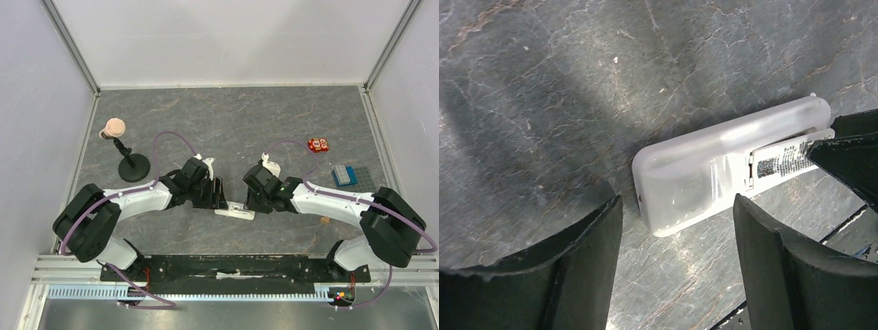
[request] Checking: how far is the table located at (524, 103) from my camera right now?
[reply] I'd say 118 mm.
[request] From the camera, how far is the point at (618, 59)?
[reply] It's 127 mm away.
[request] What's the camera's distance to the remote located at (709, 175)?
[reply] 147 mm from the camera.
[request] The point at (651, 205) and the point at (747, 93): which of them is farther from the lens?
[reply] the point at (747, 93)
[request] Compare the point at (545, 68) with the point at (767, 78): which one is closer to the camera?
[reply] I'd say the point at (545, 68).
